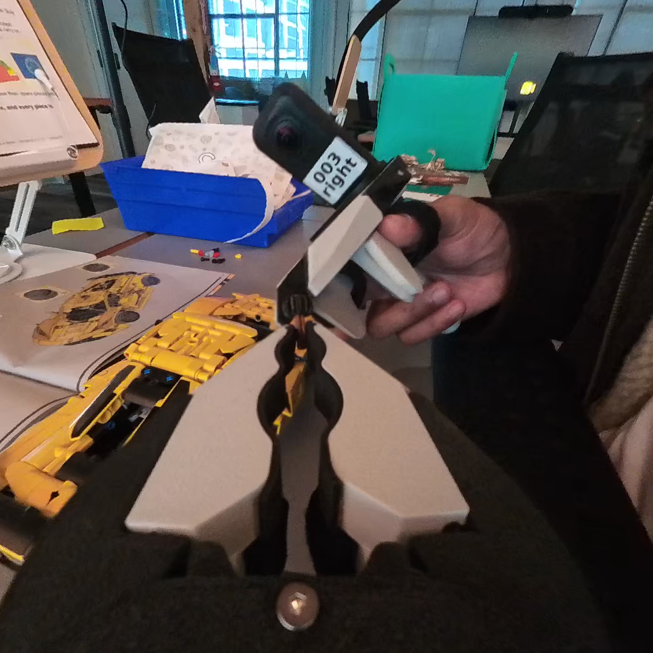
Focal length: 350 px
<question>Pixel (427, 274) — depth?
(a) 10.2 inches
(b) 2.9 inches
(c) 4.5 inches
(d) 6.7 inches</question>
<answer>a</answer>
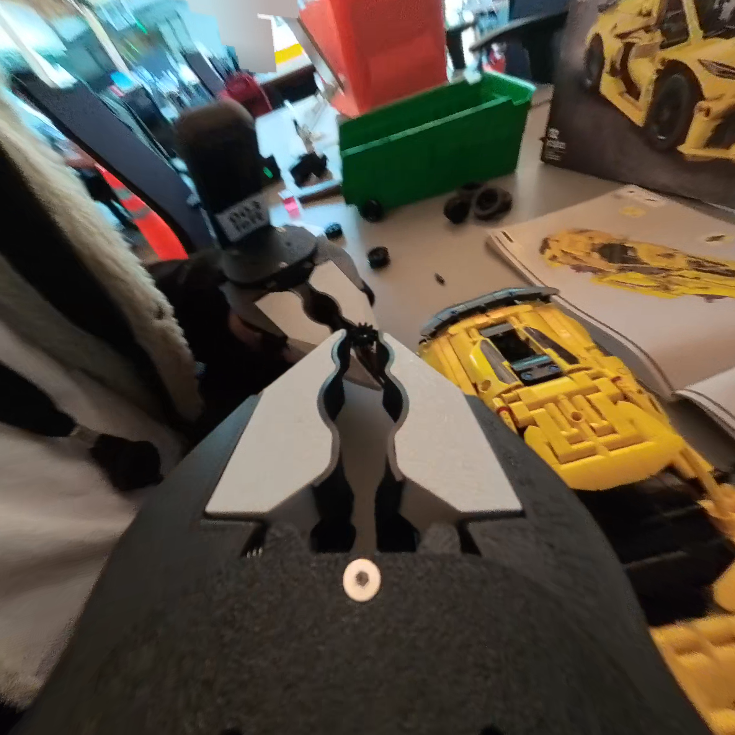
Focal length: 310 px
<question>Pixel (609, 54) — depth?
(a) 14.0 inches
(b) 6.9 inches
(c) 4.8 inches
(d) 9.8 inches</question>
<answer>a</answer>
